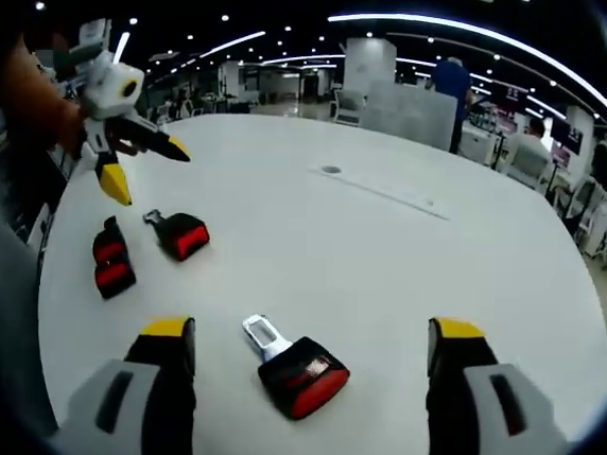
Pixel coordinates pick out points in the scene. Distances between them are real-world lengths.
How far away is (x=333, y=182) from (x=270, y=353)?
1.085 ft

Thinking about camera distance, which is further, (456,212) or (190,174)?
(190,174)

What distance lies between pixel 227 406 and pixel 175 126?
1496mm

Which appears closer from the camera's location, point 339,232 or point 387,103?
point 339,232

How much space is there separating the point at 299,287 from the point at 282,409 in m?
0.116

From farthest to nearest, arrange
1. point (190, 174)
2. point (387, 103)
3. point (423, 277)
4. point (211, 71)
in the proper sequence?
point (211, 71), point (387, 103), point (190, 174), point (423, 277)

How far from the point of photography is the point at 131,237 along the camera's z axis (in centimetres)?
26.0

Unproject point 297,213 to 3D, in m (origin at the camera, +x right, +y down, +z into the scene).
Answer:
(-0.008, -0.020, 0.319)

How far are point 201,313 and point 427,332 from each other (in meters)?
0.205

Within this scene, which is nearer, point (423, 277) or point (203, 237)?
point (423, 277)

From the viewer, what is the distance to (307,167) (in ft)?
1.569

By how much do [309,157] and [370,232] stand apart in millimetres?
319

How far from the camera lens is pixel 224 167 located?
0.480 meters

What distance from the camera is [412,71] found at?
4.740 m

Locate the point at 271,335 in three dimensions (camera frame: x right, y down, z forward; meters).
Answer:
(-0.025, 0.085, 0.160)

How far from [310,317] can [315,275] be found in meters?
0.051

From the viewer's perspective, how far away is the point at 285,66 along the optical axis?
17.654ft

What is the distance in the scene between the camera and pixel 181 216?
0.258m

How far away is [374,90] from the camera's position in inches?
36.07

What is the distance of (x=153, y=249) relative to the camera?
242 millimetres

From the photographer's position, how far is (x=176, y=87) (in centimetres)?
495.5

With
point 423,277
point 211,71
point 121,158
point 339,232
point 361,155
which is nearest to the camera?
point 423,277

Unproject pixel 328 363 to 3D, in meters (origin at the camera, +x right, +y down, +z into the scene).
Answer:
(0.016, 0.088, 0.126)
